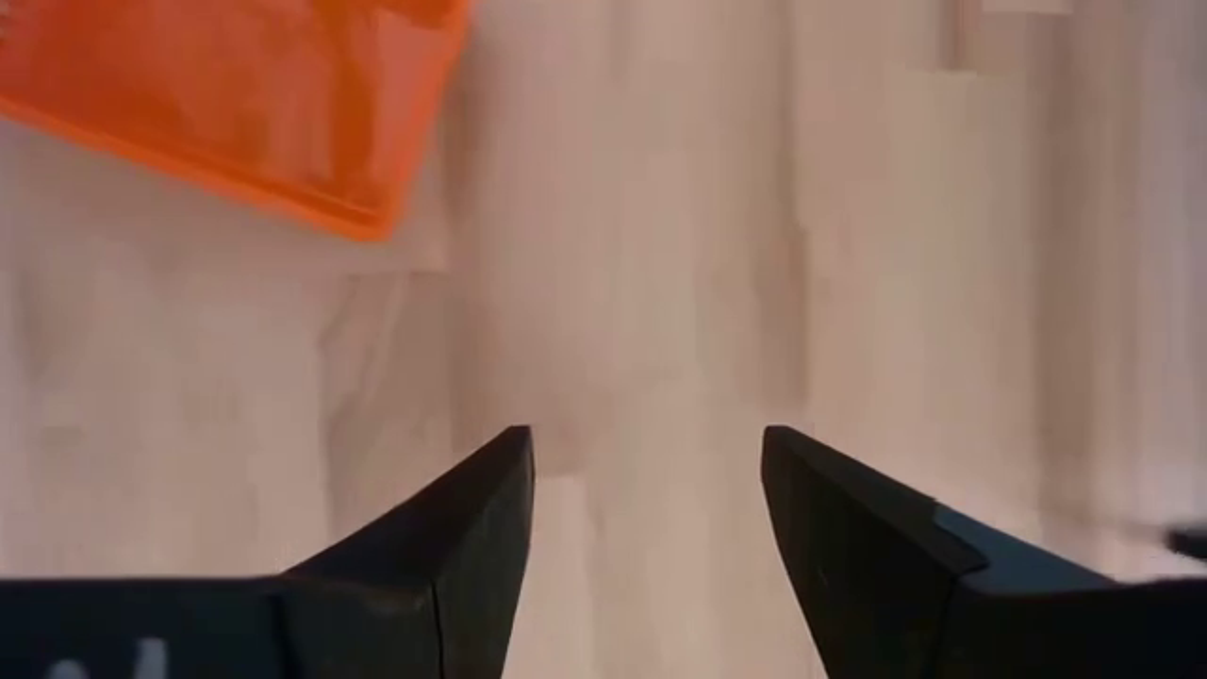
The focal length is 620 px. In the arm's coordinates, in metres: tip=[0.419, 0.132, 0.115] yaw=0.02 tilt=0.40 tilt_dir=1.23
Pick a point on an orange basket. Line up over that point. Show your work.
Orange basket: pixel (248, 95)
Where the gripper would land: (584, 399)
Gap right in the picture: about -0.116 m
Gap up in the picture: about 0.104 m
Picture right, in the arm's axes = (cos(yaw), sin(yaw)) = (cos(0.02), sin(0.02)) = (1.000, 0.020)
Picture up, in the arm's axes = (-sin(yaw), cos(yaw)) = (-0.020, 1.000)
Move = gap right * picture right + gap up * picture up = -0.116 * (1.000, 0.020) + 0.104 * (-0.020, 1.000) = (-0.118, 0.102) m
New position = tip + move = (0.419, 0.132) + (-0.118, 0.102) = (0.301, 0.234) m
Distance to move = sqrt((-0.118)^2 + 0.102^2) = 0.156 m
Lined up to begin with (within 0.02 m)? 0.156 >= 0.02, so no
